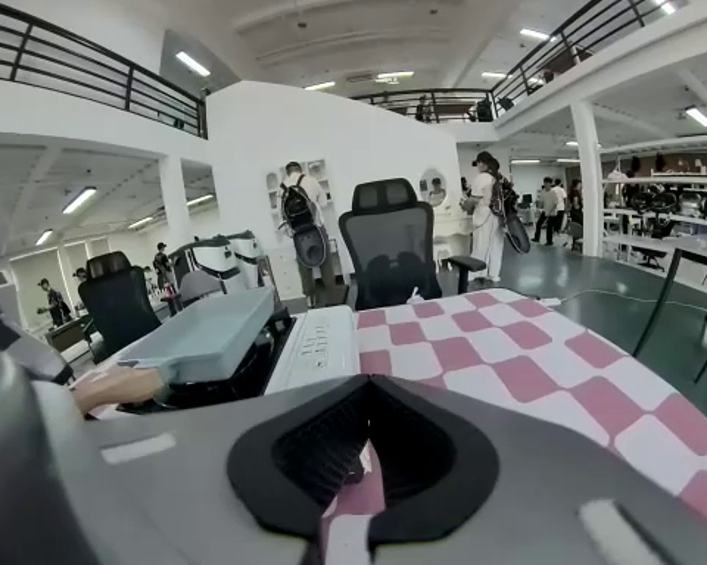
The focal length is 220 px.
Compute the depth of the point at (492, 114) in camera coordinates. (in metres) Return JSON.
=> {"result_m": 3.72}
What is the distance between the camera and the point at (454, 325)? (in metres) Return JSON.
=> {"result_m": 0.41}
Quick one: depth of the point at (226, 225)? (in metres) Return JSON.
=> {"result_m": 3.48}
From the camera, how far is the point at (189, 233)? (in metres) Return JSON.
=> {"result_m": 2.77}
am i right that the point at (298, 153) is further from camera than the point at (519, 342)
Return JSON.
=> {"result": true}
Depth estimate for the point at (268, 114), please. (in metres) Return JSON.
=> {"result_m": 2.90}
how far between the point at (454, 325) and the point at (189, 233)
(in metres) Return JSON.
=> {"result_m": 3.55}
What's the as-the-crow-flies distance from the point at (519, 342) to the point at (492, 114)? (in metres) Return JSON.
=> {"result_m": 5.95}
